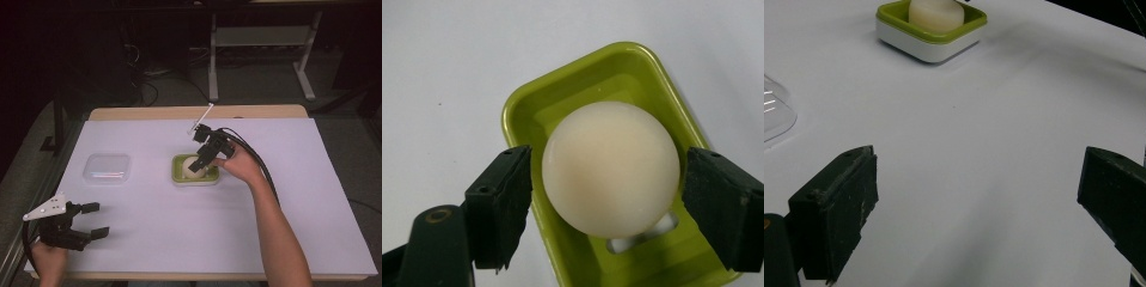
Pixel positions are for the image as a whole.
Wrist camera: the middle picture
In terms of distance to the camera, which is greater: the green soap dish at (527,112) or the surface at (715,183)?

the green soap dish at (527,112)

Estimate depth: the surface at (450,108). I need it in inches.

7.6 in

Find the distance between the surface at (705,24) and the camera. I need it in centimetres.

17.3 cm

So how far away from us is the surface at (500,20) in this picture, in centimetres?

20.4 cm

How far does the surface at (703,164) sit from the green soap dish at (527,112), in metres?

0.101 m

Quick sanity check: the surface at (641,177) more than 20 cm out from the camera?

no

